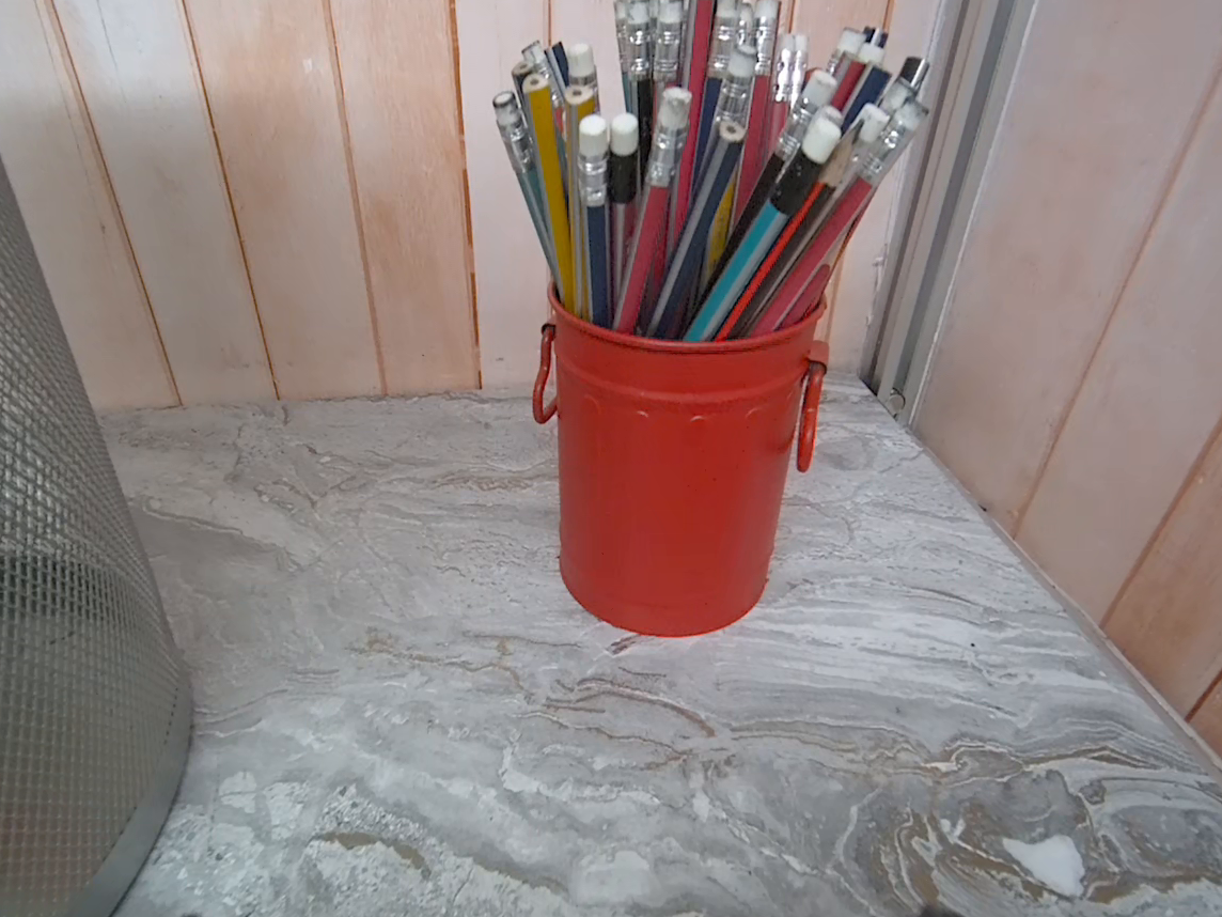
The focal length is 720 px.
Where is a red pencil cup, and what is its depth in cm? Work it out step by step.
Position in the image: (670, 495)
Edge pixels: (559, 472), (789, 473)
Size in pixels = √((789 - 559)² + (473 - 472)²) = 230 px
True size ≈ 8.6 cm
Depth = focal length × true size / size in pixels = 720 × 8.6 / 230 = 26.9 cm
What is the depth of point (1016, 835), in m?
0.228
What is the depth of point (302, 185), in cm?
43.2
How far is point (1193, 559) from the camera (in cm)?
29.4
